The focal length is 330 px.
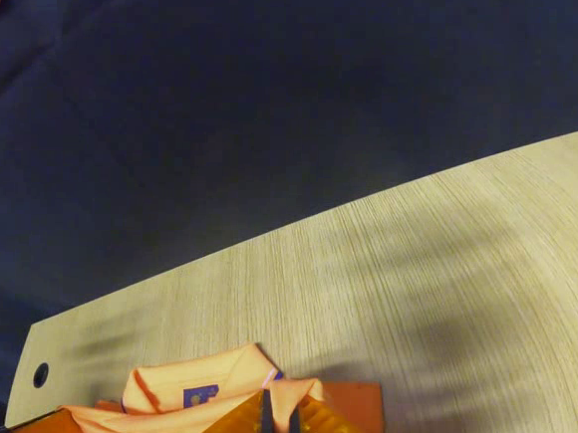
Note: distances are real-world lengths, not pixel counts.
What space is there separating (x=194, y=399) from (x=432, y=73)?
37.2cm

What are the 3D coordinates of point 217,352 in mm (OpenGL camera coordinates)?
(-64, -138, -258)

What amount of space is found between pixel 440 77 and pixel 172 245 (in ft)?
1.11

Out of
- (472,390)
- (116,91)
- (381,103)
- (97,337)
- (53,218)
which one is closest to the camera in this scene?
(472,390)

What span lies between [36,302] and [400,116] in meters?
0.61

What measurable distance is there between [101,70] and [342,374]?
0.31 meters

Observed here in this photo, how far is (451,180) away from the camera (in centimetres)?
30.7

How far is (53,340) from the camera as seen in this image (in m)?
0.38

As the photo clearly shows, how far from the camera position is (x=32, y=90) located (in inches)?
6.84

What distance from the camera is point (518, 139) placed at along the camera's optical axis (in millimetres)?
288

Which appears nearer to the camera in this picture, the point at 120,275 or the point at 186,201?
the point at 186,201

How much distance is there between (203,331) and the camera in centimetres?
28.4

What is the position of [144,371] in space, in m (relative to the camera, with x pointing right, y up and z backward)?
(-0.140, -0.167, -0.253)

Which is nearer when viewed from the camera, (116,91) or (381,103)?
(116,91)

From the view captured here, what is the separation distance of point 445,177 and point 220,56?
0.25 metres

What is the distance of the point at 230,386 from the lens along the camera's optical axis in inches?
8.38

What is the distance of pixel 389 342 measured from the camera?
0.21m

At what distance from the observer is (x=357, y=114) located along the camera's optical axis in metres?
0.26

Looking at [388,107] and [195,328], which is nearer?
[388,107]

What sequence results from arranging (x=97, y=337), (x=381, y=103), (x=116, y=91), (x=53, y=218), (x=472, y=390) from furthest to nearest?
(x=97, y=337) → (x=53, y=218) → (x=381, y=103) → (x=116, y=91) → (x=472, y=390)

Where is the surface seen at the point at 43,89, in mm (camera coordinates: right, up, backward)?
(-187, 125, -178)

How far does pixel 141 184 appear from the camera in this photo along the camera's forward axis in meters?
0.28

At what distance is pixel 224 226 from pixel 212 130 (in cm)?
12.9
